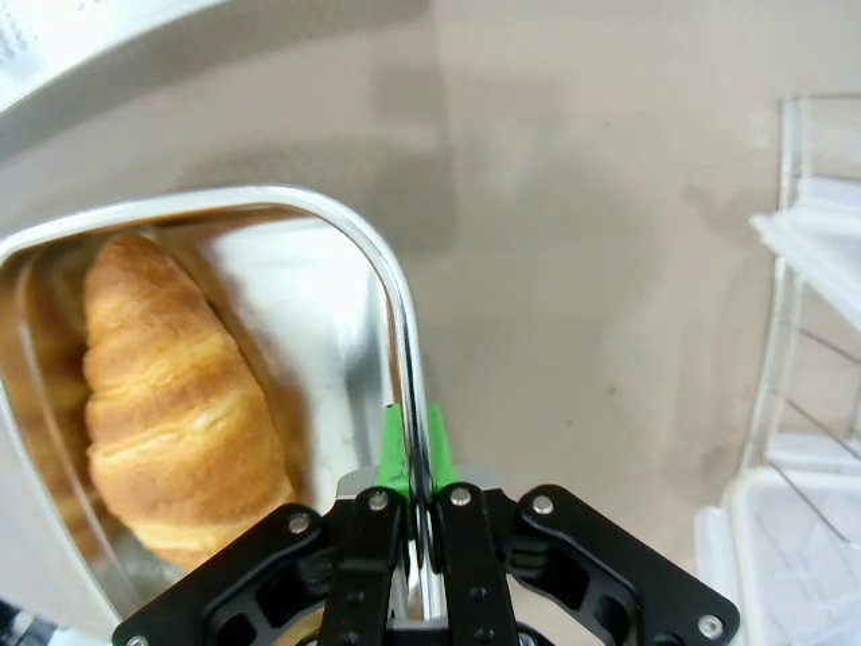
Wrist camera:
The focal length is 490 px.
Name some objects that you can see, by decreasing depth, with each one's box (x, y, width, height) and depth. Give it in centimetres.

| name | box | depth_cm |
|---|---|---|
| white wire rack | [724, 94, 137, 552] | 24.6 |
| white plastic container | [752, 180, 109, 151] | 19.0 |

